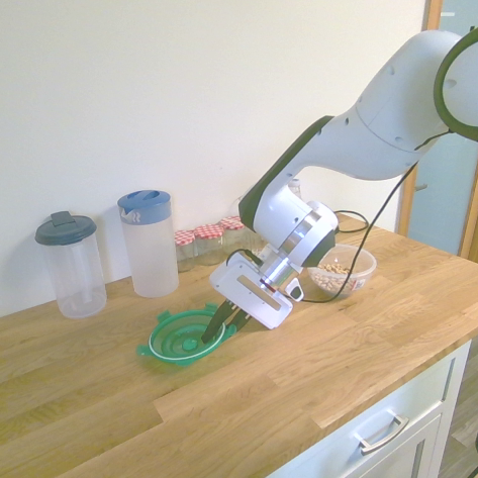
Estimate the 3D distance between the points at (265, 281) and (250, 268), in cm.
5.4
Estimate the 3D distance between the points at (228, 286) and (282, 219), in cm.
16.7
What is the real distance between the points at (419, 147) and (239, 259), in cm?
36.5
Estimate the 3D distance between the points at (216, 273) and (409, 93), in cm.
43.8
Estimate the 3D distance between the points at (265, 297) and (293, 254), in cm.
15.1
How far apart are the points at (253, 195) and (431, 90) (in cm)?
31.4
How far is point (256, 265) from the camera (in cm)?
77.1
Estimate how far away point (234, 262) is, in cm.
74.1
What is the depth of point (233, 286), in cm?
75.1
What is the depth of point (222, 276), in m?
0.735
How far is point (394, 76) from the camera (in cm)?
44.6
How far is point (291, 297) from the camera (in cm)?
81.0
